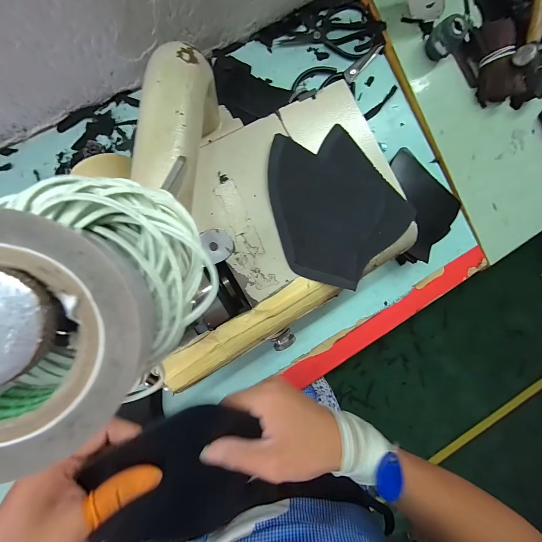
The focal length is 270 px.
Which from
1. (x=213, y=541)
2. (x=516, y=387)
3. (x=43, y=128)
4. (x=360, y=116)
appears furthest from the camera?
(x=516, y=387)

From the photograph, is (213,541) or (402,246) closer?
(213,541)

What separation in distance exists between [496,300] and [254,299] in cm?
155.1

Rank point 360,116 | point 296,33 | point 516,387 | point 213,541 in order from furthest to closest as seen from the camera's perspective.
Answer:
1. point 516,387
2. point 296,33
3. point 360,116
4. point 213,541

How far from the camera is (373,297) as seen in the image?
461 millimetres

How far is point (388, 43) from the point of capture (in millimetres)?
443

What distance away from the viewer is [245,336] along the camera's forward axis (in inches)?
11.30

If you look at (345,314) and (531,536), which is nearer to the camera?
(531,536)

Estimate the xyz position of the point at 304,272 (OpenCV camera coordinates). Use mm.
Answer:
(37, 1, 292)

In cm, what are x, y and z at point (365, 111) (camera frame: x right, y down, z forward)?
(15.9, -26.7, 45.0)

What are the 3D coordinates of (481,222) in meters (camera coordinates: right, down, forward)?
(0.385, -0.088, 0.491)

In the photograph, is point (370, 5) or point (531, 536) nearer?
point (531, 536)

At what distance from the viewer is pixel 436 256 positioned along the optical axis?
473 mm

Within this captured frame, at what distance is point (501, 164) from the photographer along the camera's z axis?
18.96 inches

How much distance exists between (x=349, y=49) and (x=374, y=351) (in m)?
1.13

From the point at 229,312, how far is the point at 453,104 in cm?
51.9

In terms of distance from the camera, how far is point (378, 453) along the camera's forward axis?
0.22 meters

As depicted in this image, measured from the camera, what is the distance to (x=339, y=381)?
1216 mm

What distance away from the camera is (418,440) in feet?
4.18

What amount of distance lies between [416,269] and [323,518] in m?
0.38

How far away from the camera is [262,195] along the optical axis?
0.29 metres

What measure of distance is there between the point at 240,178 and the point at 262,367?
0.29 m

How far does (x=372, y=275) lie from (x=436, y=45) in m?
0.38
